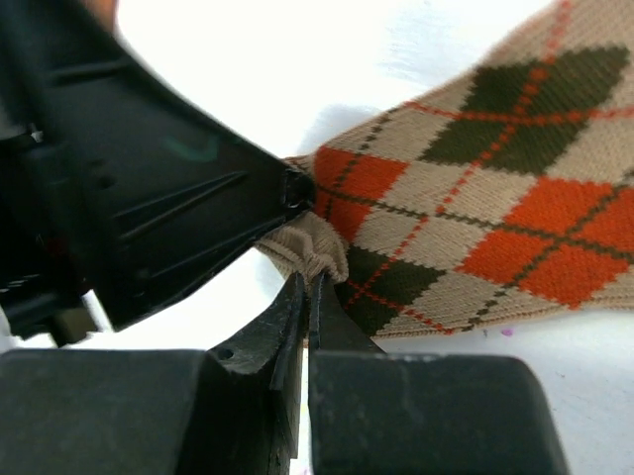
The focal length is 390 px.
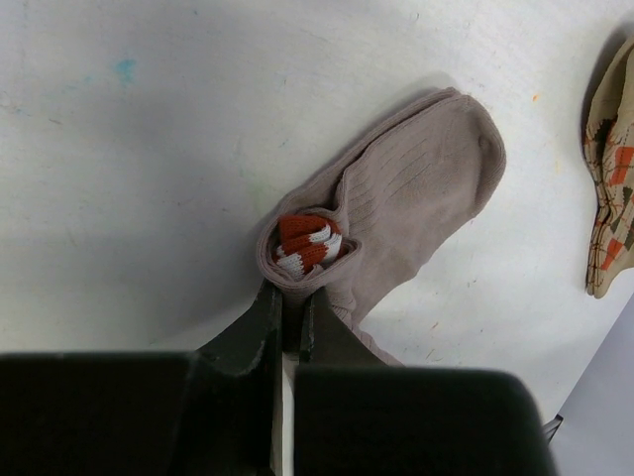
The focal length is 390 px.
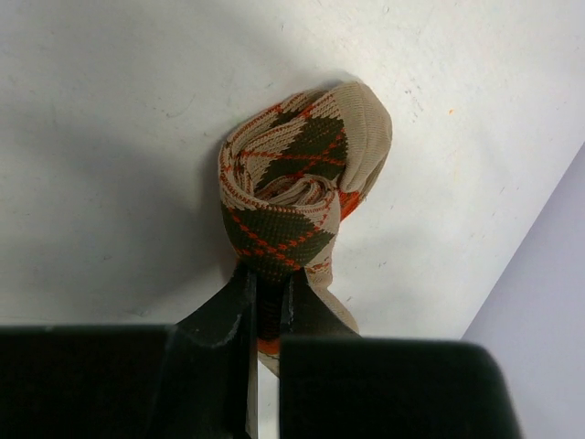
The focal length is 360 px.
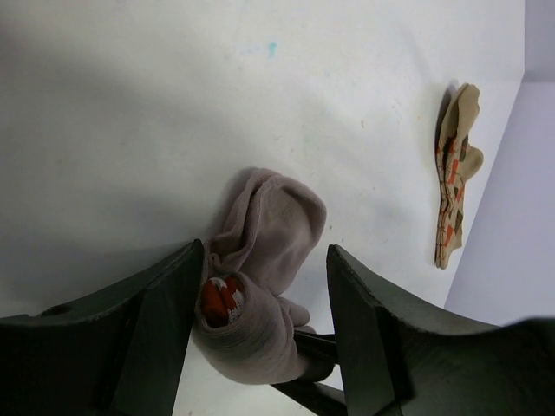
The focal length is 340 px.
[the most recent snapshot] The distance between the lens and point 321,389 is 0.16 m.
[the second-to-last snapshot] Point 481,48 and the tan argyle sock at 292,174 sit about 0.18 m from each other.
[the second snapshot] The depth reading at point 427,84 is 0.16 m.
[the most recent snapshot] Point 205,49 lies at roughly 0.13 m from the camera.
